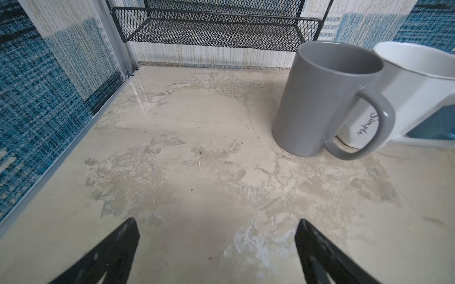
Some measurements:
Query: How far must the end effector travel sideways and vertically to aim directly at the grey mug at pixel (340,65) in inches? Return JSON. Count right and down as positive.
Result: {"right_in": 5.7, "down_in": -2.9}
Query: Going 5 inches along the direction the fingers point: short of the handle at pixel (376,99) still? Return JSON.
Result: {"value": false}
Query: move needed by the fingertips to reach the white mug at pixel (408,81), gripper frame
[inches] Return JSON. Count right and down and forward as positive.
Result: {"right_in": 7.0, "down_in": -2.6, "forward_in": 3.7}
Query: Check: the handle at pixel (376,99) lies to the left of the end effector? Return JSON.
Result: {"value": false}
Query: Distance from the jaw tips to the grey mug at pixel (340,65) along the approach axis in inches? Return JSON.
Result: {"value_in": 5.7}
